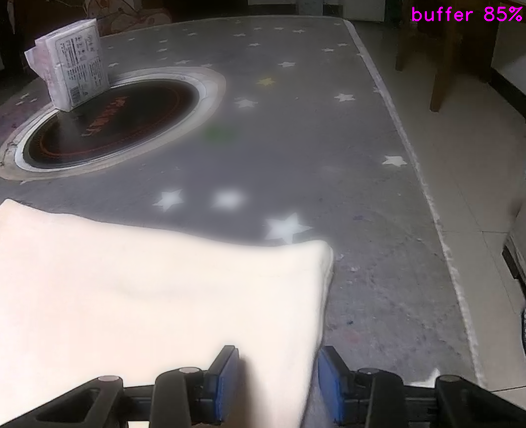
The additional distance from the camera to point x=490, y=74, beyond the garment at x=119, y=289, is 2151mm.
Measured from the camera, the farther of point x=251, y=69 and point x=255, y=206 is point x=251, y=69.
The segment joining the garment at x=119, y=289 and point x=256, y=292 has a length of 81mm.
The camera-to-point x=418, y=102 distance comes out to 2018mm.
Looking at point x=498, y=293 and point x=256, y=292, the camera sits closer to point x=256, y=292.
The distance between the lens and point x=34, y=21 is 2865mm.
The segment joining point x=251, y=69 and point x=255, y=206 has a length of 316mm.
